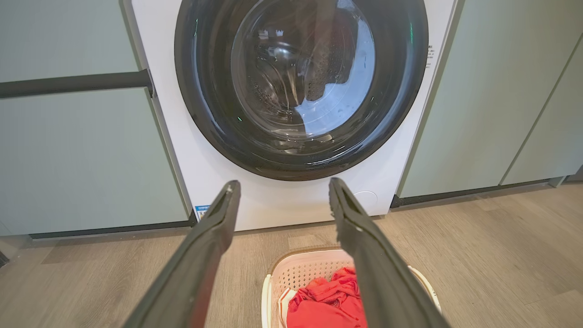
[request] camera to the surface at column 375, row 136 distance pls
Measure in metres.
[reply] 0.517 metres.
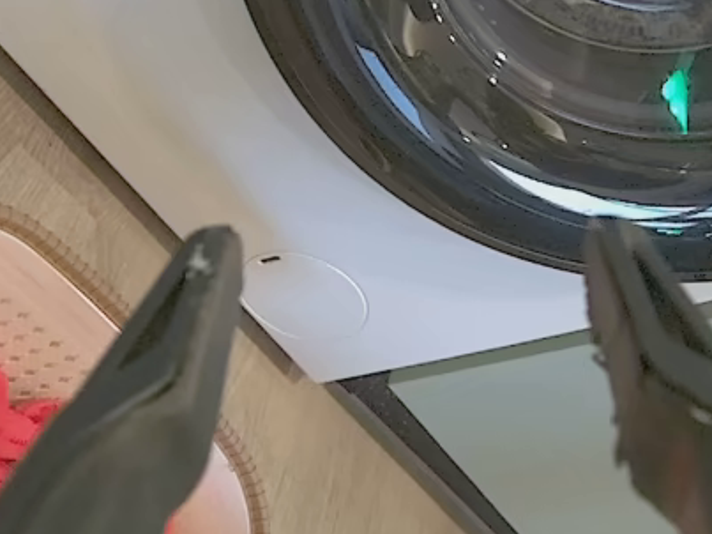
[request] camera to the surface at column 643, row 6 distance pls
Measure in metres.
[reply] 0.481 metres.
